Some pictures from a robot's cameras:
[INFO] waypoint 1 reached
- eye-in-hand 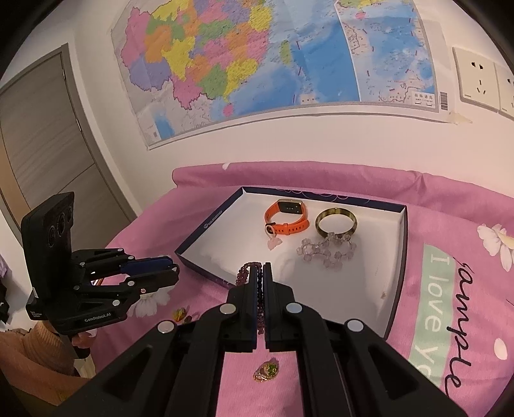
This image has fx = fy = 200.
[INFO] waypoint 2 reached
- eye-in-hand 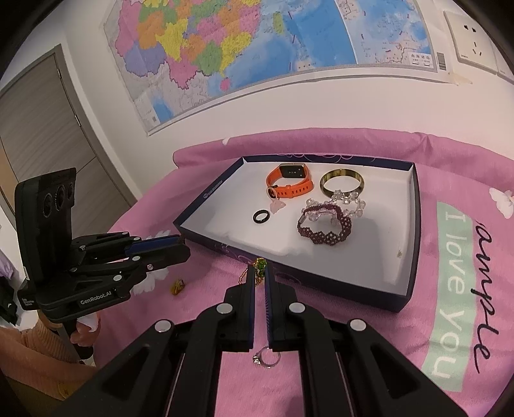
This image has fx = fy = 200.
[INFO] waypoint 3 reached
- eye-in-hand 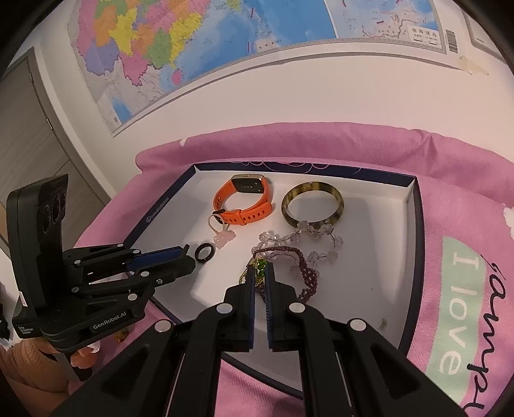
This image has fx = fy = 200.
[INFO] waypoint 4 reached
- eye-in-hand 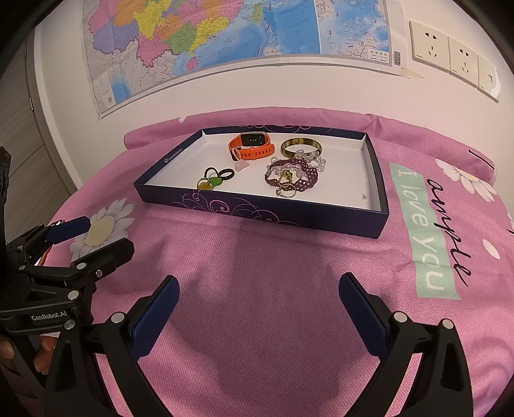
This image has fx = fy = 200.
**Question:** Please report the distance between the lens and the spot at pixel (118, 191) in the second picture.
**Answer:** It's 1.186 metres away.

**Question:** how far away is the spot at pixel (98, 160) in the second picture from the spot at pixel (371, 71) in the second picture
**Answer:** That's roughly 1.561 metres.

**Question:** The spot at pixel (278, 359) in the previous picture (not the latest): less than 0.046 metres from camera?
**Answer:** nope

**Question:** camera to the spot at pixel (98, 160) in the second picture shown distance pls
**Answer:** About 1.017 metres.

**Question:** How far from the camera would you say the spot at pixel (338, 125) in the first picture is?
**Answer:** Depth: 0.288 metres.

